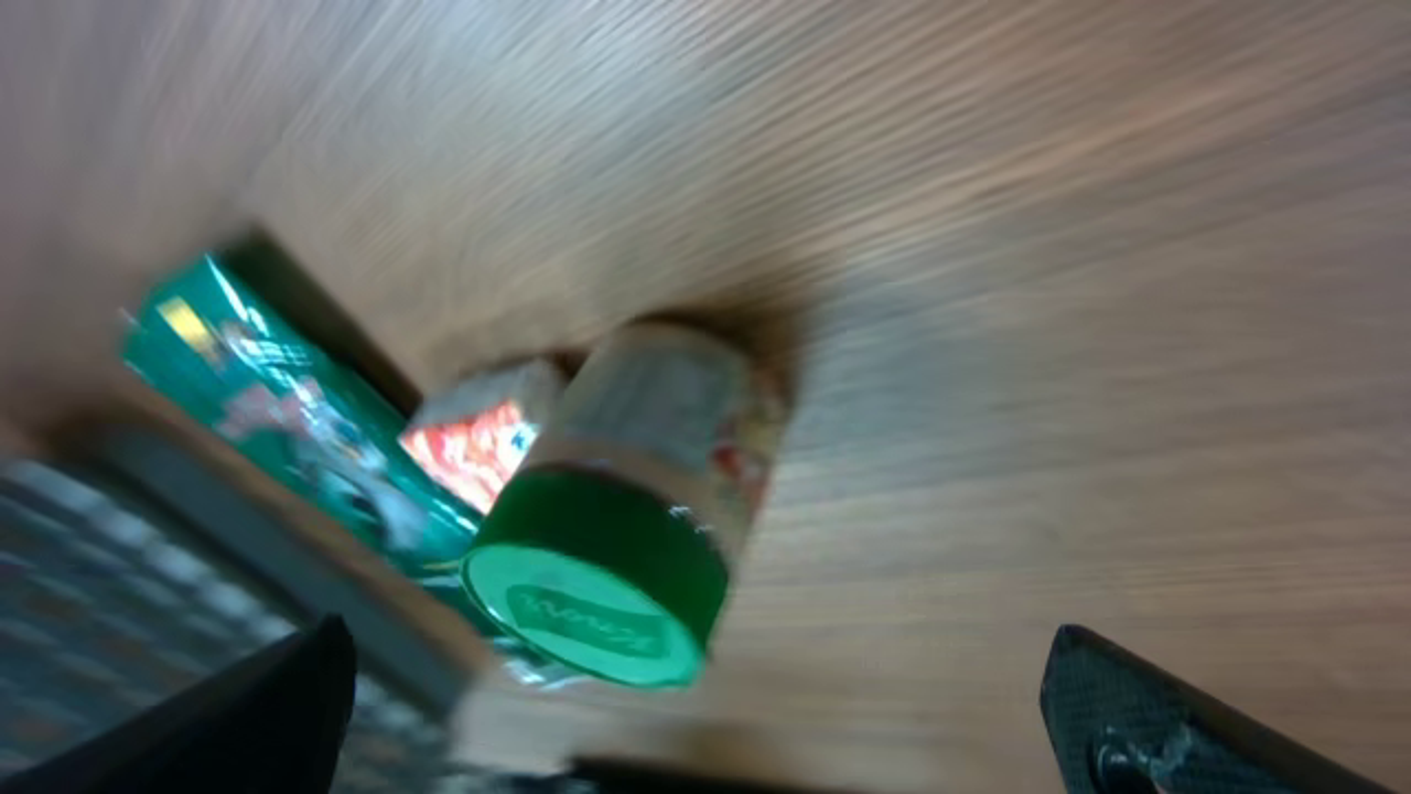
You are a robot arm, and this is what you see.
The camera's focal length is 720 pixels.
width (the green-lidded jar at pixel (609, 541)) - 5.7 centimetres
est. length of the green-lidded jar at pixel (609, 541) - 9.8 centimetres
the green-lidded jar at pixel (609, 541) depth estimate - 15.9 centimetres
